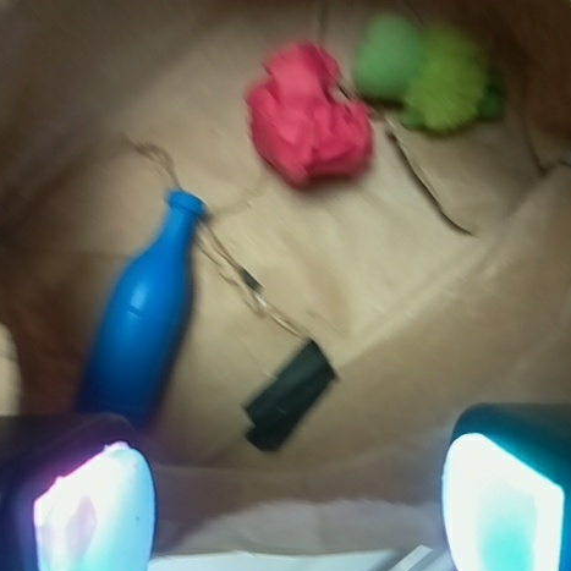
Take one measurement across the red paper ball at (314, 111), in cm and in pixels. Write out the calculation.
Real span ~ 5.0 cm
Endpoints: (249, 127), (359, 101)
Apparent span = sqrt((359 - 249)**2 + (127 - 101)**2) = 113 px
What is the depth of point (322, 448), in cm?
19.3
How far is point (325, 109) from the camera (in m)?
0.161
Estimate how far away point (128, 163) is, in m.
0.198
